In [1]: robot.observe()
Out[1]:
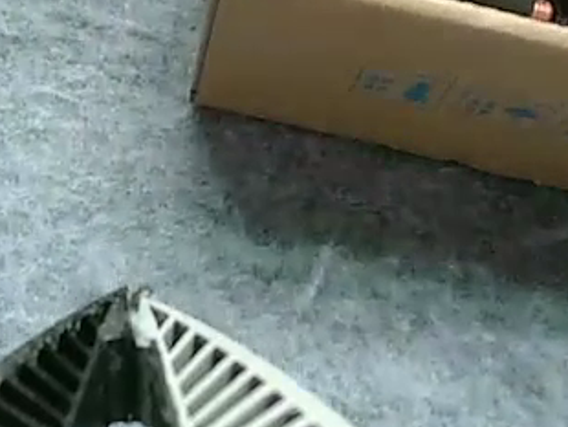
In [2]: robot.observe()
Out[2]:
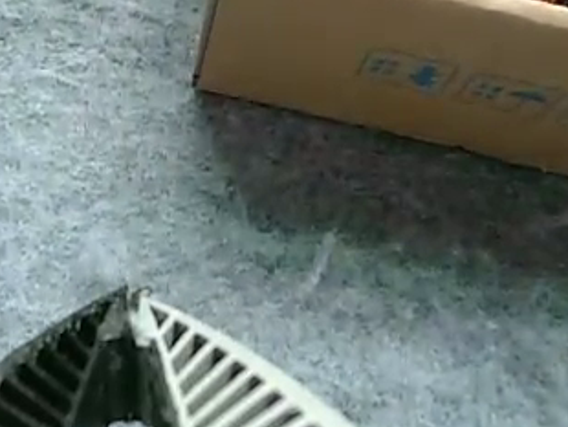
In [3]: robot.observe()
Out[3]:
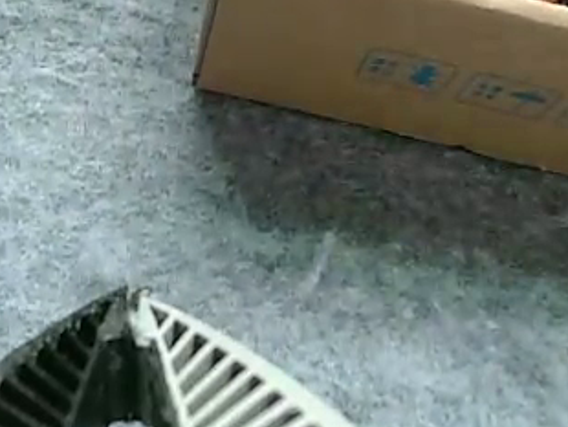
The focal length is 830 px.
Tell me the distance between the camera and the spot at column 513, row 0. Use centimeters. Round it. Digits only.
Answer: 16
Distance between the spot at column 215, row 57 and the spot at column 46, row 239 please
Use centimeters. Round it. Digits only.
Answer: 5
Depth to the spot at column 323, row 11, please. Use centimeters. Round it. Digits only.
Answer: 16
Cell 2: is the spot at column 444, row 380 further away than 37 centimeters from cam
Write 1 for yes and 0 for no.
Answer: 0
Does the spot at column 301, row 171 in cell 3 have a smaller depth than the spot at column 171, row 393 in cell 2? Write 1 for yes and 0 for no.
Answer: 0
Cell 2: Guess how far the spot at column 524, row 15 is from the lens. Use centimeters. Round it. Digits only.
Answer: 16
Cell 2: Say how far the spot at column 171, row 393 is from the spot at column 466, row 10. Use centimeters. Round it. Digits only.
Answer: 9
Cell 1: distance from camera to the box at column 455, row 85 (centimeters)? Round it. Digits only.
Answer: 18
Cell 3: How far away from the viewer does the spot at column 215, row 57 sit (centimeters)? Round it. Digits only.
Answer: 18
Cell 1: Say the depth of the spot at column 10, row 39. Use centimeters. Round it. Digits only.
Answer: 19
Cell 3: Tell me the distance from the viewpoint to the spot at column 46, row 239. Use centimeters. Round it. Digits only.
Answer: 17
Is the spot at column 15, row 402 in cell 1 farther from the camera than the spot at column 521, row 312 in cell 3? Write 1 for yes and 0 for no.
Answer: 0
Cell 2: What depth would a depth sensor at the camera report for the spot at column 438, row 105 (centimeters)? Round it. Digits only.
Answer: 19
